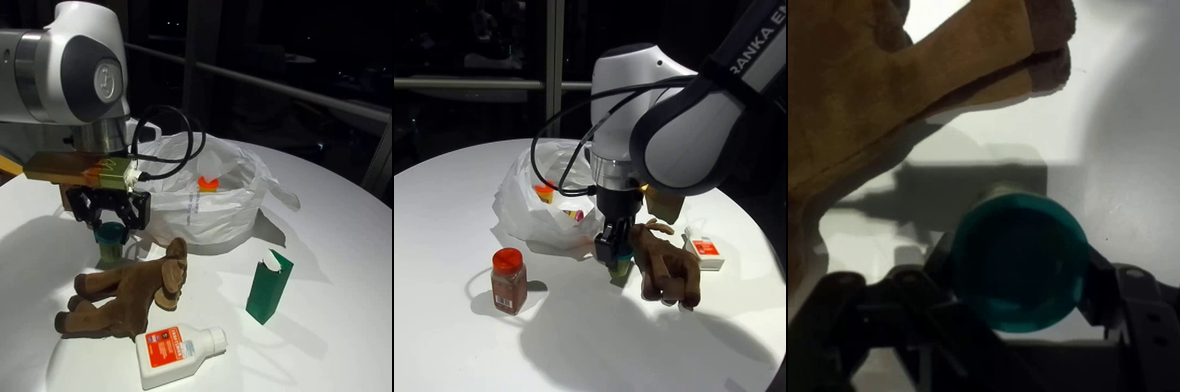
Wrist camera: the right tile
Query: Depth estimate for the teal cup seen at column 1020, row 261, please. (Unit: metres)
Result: It's roughly 0.149 m from the lens.
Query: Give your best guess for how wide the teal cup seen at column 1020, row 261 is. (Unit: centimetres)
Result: I'd estimate 4.9 cm.
